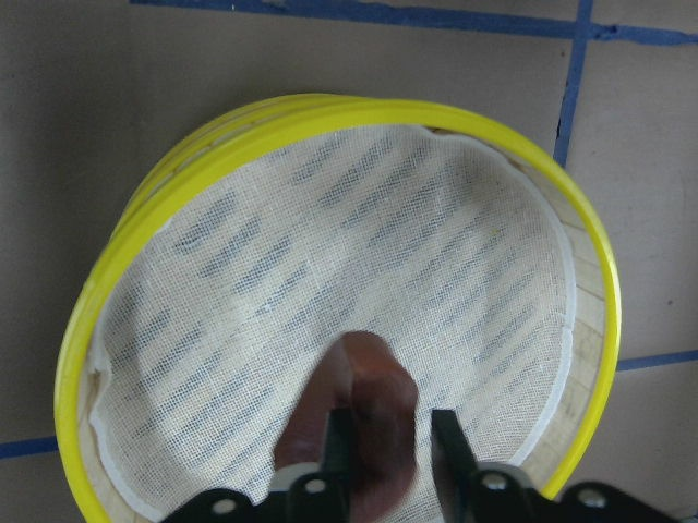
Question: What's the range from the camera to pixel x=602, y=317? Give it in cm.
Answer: approx. 22.3 cm

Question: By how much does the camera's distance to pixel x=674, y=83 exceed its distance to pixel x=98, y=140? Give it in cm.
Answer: approx. 8.3 cm

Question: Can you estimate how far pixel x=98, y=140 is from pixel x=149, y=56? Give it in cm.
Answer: approx. 4.8 cm

